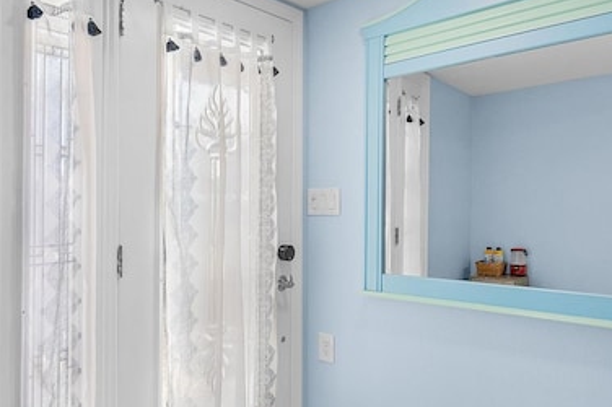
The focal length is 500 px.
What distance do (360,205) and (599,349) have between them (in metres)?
1.01

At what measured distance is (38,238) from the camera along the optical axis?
139 cm

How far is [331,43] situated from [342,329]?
1371 mm

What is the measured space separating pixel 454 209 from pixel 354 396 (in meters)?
0.97

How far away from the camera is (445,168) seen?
217 centimetres

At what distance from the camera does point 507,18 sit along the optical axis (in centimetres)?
199

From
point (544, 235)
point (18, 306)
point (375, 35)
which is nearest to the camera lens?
point (18, 306)

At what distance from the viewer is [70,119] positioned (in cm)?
149

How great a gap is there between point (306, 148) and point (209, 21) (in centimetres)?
80

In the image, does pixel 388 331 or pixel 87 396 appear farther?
pixel 388 331

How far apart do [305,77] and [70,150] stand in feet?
4.46

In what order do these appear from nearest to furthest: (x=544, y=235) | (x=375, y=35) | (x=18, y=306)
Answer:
(x=18, y=306) < (x=544, y=235) < (x=375, y=35)

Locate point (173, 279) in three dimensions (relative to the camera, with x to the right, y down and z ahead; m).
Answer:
(-0.51, 0.29, 1.82)

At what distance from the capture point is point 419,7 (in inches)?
85.9

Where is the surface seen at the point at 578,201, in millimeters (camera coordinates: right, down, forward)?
(912, -4, 1884)

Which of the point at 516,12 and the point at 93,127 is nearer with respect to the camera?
the point at 93,127

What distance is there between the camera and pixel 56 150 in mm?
1444

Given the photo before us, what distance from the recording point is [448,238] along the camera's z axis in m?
2.13

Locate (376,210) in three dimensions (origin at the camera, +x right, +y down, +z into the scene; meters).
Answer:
(0.30, 0.04, 2.28)

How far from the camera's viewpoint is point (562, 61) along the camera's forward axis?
75.7 inches

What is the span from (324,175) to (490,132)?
746 millimetres

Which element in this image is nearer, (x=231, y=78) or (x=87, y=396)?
(x=87, y=396)

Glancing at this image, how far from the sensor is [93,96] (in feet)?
5.13
